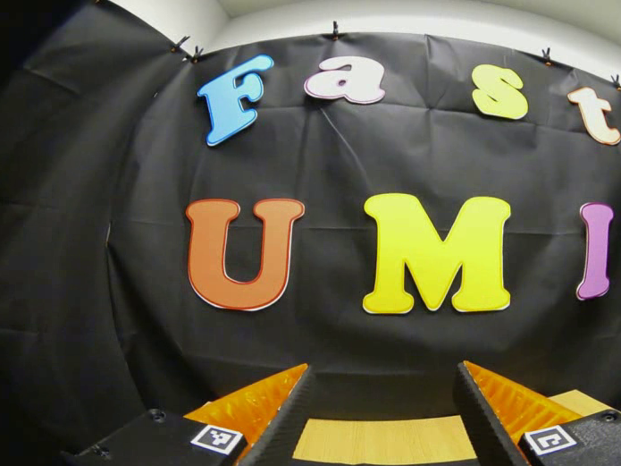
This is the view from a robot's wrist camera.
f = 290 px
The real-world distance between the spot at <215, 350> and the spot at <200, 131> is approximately 646 mm.
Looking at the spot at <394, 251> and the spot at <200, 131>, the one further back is the spot at <200, 131>.
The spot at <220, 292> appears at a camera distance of 644 mm.
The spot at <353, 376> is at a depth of 550 mm.
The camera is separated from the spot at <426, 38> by 630 mm.
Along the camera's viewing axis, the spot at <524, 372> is 461 mm out.
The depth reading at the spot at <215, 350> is 631 mm.
